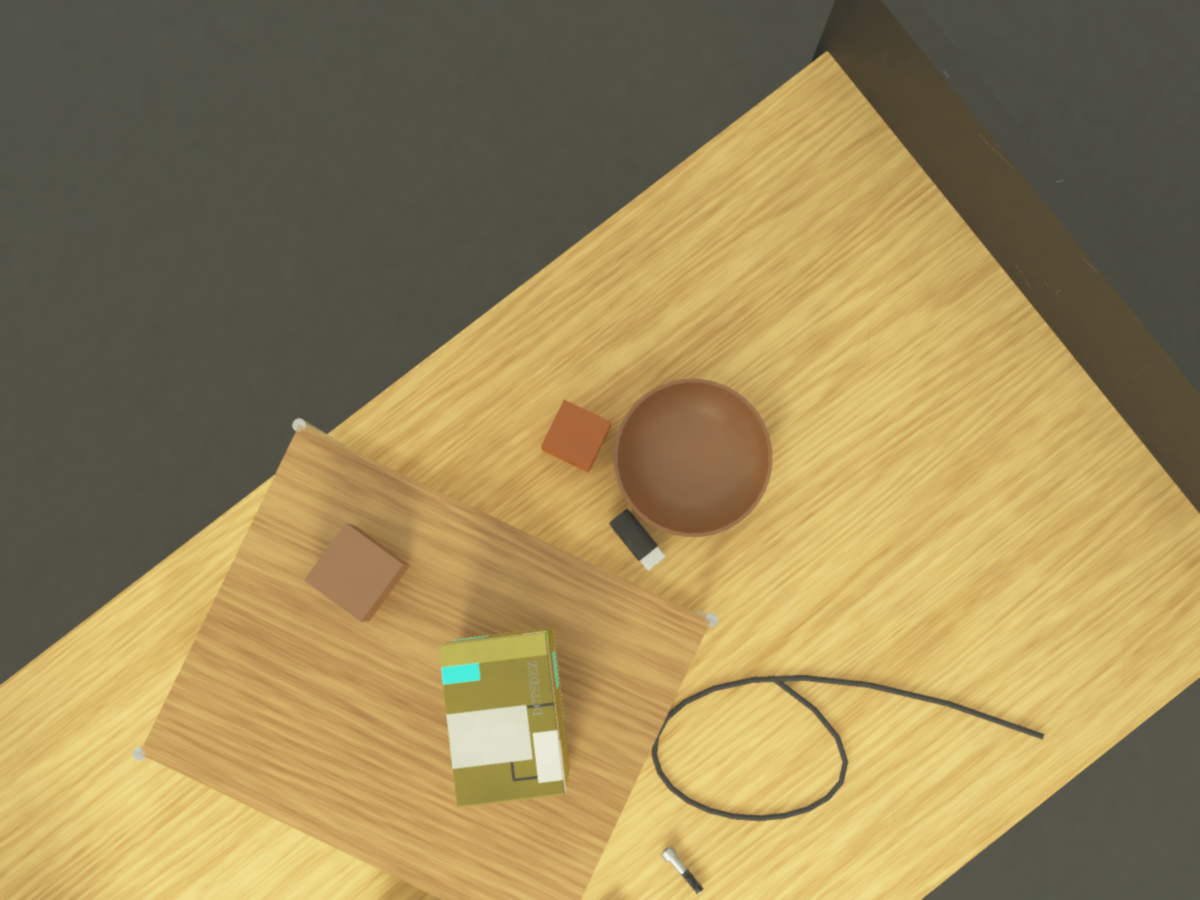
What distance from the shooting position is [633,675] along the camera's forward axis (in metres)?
1.234

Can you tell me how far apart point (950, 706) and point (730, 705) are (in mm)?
170

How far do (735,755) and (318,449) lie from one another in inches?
16.44

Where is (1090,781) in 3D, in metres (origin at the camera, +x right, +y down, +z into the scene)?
(0.553, 0.374, 2.071)

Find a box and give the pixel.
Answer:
(505,717)

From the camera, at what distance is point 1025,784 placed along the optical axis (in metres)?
1.420

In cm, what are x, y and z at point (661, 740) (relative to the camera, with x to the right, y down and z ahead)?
(4.8, 22.5, 142.3)

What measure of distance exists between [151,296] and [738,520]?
0.972 meters

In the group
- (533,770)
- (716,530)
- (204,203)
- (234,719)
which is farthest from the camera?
(204,203)

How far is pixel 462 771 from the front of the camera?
1066mm

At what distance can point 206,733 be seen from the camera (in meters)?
1.232

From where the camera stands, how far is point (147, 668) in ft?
4.686

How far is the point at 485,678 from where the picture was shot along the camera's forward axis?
1071 millimetres

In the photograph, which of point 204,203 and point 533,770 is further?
point 204,203

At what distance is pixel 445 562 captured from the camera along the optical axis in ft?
4.070

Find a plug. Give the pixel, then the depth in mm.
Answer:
(636,539), 1418 mm

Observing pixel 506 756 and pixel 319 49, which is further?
pixel 319 49

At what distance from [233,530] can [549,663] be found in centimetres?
45.1

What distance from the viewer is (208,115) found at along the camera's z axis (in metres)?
2.134
